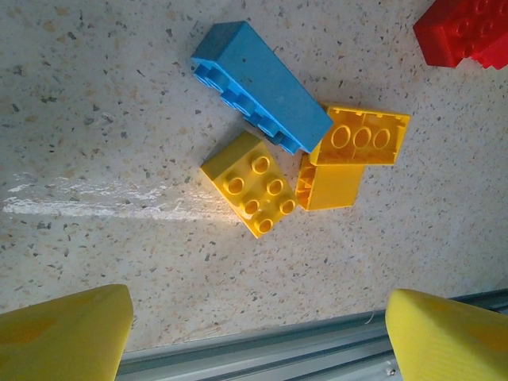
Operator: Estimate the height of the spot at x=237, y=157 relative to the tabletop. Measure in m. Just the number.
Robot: 0.016
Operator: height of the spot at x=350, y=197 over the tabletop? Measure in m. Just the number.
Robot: 0.015
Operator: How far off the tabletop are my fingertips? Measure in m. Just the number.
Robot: 0.086
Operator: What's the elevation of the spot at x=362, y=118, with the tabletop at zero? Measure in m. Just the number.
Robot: 0.019
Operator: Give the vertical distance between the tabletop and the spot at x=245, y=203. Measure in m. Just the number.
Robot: 0.023
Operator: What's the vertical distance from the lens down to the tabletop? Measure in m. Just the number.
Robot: 0.146
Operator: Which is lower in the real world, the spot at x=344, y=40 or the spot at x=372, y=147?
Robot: spot at x=344, y=40
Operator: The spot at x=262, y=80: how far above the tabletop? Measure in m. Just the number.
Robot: 0.031
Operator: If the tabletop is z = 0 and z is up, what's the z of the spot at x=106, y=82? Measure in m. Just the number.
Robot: 0.000
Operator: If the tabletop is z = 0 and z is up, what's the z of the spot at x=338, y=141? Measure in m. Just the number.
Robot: 0.020
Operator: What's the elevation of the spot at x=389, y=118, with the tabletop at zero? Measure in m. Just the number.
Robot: 0.020
